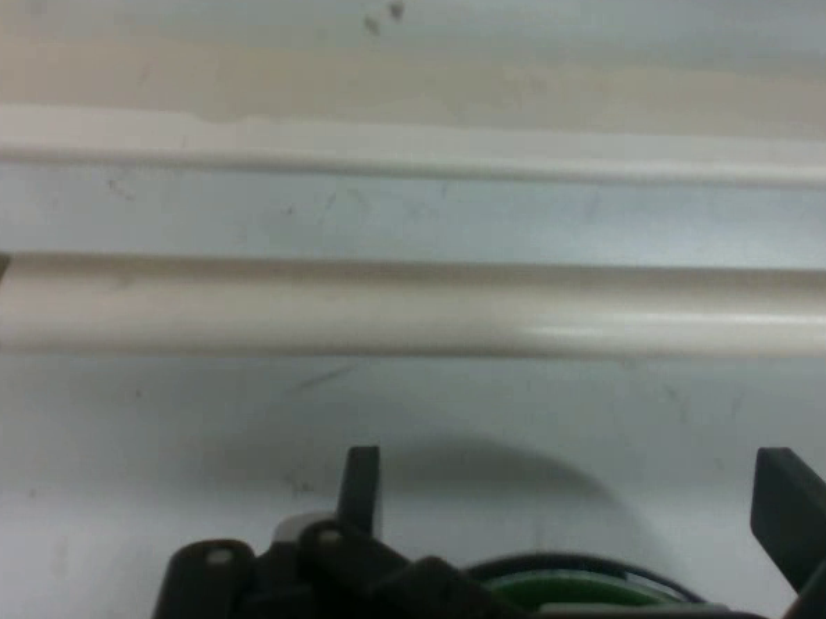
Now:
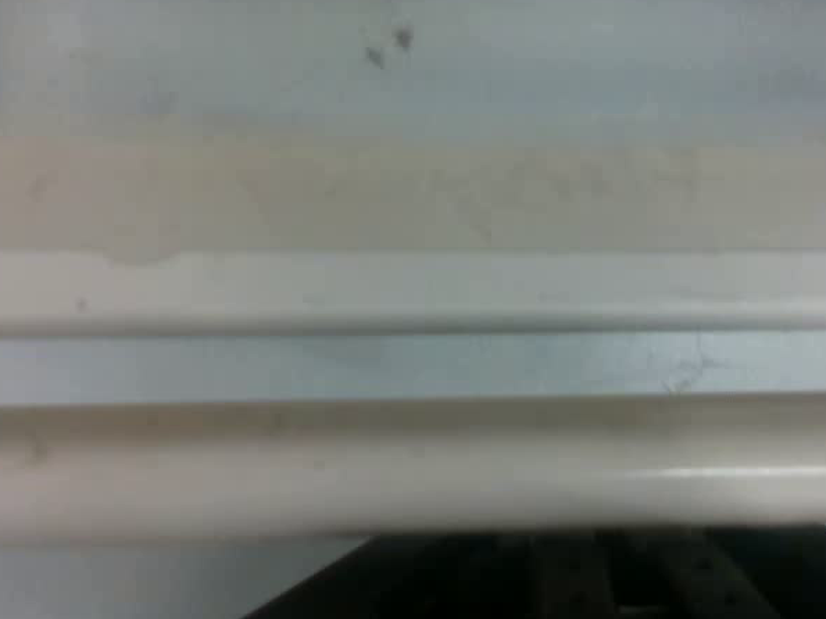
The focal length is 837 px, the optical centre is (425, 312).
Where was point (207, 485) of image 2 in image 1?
[250, 310]
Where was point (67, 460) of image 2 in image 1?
[146, 287]
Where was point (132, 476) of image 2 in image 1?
[195, 301]
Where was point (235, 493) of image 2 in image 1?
[271, 317]
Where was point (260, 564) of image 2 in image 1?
[267, 439]
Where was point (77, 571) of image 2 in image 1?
[112, 440]
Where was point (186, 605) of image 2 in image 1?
[204, 472]
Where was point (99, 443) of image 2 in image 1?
[169, 277]
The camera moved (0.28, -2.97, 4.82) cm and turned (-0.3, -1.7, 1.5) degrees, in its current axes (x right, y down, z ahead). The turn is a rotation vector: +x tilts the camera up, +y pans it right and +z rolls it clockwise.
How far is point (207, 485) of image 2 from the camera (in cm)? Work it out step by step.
Same point in image 1: (250, 310)
Lens distortion: small
Without the rotation = (250, 310) rotated by (0.3, 1.7, -1.5) degrees = (276, 310)
Disparity in y = 310 - 485 = -175 px
Pixels from centre = 310 - 312 = -2 px
Depth = (focal length * move down - pixels from centre * move ahead) / disparity = (837 * (-2.97) - (-2) * 4.82) / (-175) = (-2485.89 - (-9.64)) / (-175) = -2476.25 / (-175) = 14.2 cm
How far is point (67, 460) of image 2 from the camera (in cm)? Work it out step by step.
Same point in image 1: (146, 287)
Lens distortion: small
Without the rotation = (146, 287) rotated by (0.3, 1.7, -1.5) degrees = (173, 290)
Disparity in y = 290 - 460 = -170 px
Pixels from centre = 290 - 312 = -22 px
Depth = (focal length * move down - pixels from centre * move ahead) / disparity = (837 * (-2.97) - (-22) * 4.82) / (-170) = (-2485.89 - (-106.04)) / (-170) = -2379.85 / (-170) = 14.0 cm
